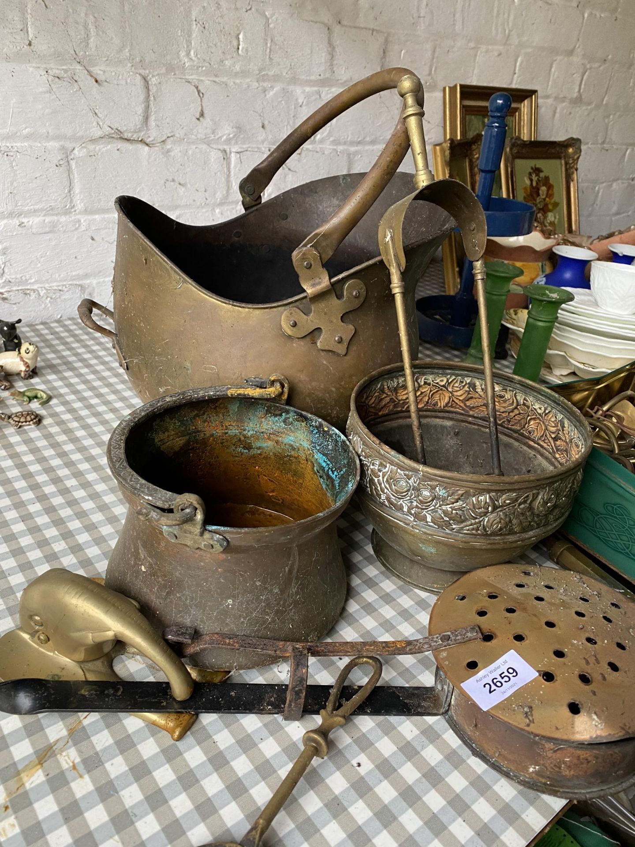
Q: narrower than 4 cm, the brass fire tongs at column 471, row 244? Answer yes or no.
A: No.
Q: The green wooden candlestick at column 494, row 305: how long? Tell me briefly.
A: Somewhere around 11.6 cm.
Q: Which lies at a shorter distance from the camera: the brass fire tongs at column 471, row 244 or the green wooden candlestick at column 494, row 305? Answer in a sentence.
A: The brass fire tongs are nearer.
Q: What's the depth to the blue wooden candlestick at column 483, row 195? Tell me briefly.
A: Close to 98.0 cm.
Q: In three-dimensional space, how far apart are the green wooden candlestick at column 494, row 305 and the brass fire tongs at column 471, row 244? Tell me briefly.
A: ~29.1 cm
